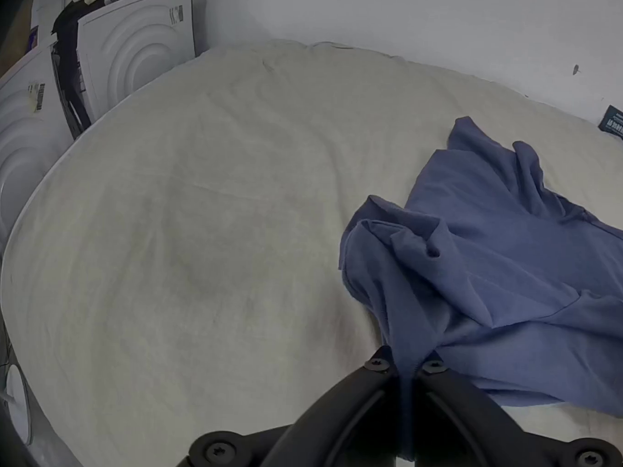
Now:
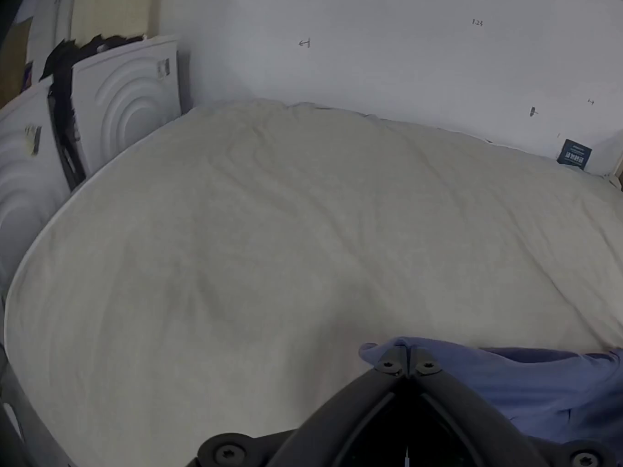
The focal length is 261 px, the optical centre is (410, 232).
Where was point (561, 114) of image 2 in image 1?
[606, 77]
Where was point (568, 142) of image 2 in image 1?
[611, 109]
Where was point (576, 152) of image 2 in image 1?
[619, 121]
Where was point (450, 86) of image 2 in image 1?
[487, 33]
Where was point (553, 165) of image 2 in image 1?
[595, 131]
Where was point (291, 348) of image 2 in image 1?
[250, 307]
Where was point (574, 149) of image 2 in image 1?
[617, 117]
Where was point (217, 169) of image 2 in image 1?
[215, 103]
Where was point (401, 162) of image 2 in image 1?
[425, 101]
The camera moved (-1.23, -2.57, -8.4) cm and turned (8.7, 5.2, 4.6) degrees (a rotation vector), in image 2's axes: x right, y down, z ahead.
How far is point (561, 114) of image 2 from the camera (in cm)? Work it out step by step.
In image 1: (606, 77)
Lens distortion: too large to triangulate
Estimated depth ~ 96.7 cm
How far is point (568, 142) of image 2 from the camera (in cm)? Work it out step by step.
In image 1: (611, 109)
Lens distortion: too large to triangulate
Estimated depth ~ 104.7 cm
